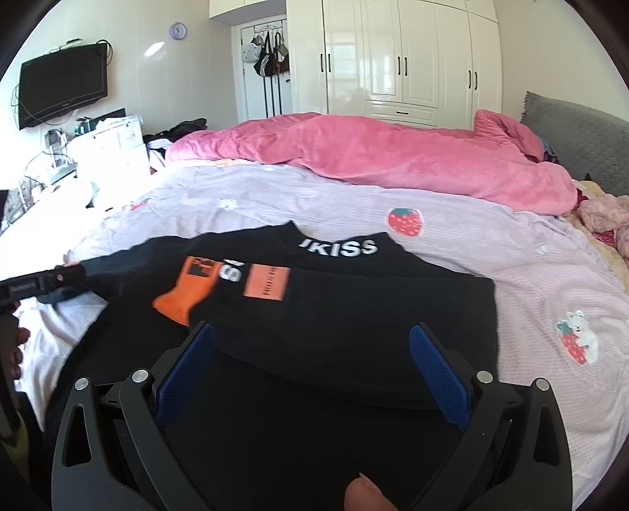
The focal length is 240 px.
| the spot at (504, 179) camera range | 37 cm |
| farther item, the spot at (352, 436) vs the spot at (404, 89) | the spot at (404, 89) |
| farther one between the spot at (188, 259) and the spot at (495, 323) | the spot at (188, 259) |
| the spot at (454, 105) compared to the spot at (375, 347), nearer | the spot at (375, 347) |
